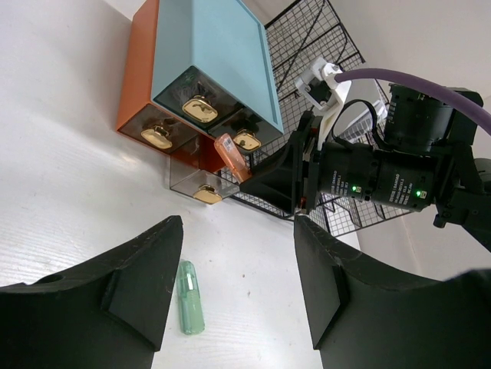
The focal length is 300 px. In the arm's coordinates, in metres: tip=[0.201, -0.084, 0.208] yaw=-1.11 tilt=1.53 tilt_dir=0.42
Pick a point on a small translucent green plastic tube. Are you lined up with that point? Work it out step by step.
Small translucent green plastic tube: pixel (188, 291)
Going straight down, the gripper lands at: (60, 299)
Gap right in the image ≈ 0.131 m
Gap up in the image ≈ 0.034 m
Image right, in the arm's axes = (cos(yaw), sin(yaw)) = (cos(-1.11), sin(-1.11)) = (0.445, -0.896)
Image up, in the arm's axes = (-sin(yaw), cos(yaw)) = (0.896, 0.445)
Move = gap right * image right + gap up * image up = 0.131 * (0.445, -0.896) + 0.034 * (0.896, 0.445) = (0.089, -0.102) m
Goal = tip + move = (0.201, -0.084) + (0.089, -0.102) = (0.290, -0.186) m
Length of the move = sqrt(0.089^2 + (-0.102)^2) = 0.135 m
Lined up (within 0.02 m)? 0.135 >= 0.02, so no
